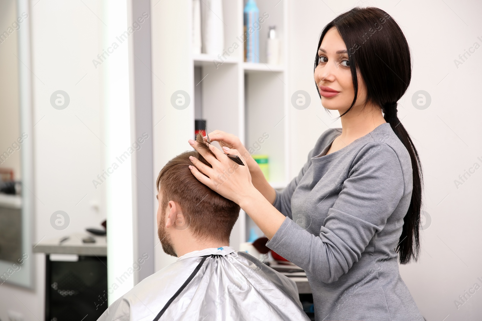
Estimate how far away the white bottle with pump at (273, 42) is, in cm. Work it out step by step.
Opposite edges: (273, 26), (273, 64)
Real size ≈ 22.3 cm
Size in pixels = 64 − 26 = 38 px
Focal length ≈ 390 px
Depth = focal length × real size ÷ size in pixels = 390 × 22.3 ÷ 38 = 228.9 cm
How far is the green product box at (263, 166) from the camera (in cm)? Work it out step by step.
Opposite edges: (253, 154), (268, 180)
Real size ≈ 17.7 cm
Size in pixels = √((268 − 253)² + (180 − 154)²) = 30 px
Depth = focal length × real size ÷ size in pixels = 390 × 17.7 ÷ 30 = 230.1 cm
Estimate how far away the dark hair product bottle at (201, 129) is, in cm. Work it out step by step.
Opposite edges: (195, 119), (194, 139)
Real size ≈ 10.3 cm
Size in pixels = √((195 − 194)² + (139 − 119)²) = 20 px
Depth = focal length × real size ÷ size in pixels = 390 × 10.3 ÷ 20 = 200.9 cm
